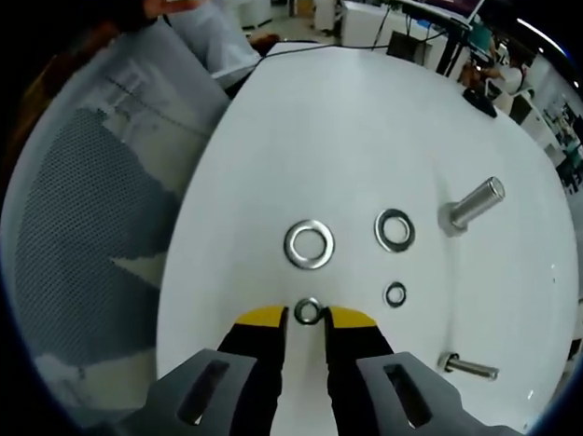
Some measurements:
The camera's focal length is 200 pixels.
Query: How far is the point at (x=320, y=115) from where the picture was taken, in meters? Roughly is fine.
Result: 0.19
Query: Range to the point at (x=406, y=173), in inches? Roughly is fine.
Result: 6
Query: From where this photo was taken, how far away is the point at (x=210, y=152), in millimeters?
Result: 178
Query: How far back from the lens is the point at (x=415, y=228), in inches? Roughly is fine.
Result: 5
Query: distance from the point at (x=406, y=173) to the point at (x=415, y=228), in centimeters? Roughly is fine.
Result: 5
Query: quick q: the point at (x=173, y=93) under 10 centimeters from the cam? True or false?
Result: False.
